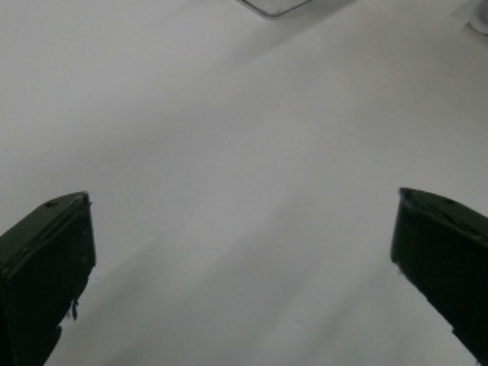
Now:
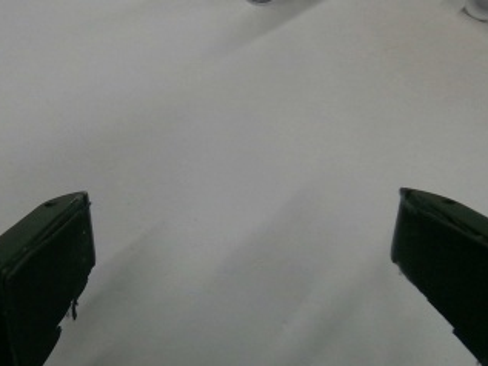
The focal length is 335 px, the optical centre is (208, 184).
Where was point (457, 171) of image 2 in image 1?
[464, 180]
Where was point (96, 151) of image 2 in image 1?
[116, 158]
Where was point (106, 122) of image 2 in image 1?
[126, 130]
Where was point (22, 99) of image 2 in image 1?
[46, 107]
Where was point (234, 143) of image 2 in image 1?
[248, 151]
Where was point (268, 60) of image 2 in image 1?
[280, 72]
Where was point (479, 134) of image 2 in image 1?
[485, 144]
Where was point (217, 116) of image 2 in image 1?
[232, 125]
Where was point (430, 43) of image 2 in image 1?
[436, 57]
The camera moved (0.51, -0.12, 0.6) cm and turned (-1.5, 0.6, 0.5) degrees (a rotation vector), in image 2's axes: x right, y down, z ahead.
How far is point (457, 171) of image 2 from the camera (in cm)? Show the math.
Match in image 1: (464, 180)
Lens distortion: small
Without the rotation = (464, 180) rotated by (1.5, -0.6, -0.5) degrees = (459, 169)
Shift in x = 459 - 457 = 2 px, too small to triangulate
Depth by eye ≈ 14.9 cm
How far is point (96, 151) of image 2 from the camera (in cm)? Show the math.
Match in image 1: (116, 158)
Lens distortion: small
Without the rotation = (116, 158) rotated by (1.5, -0.6, -0.5) degrees = (112, 150)
Shift in x = 112 - 96 = 16 px
Pixels from centre = 112 - 208 = -96 px
Depth = (focal length × move right - pixels from centre × move ahead) / shift = (335 × 0.51 - (-96) × 0.6) / 16 = (170.85 - (-57.6)) / 16 = 228.45 / 16 = 14.3 cm
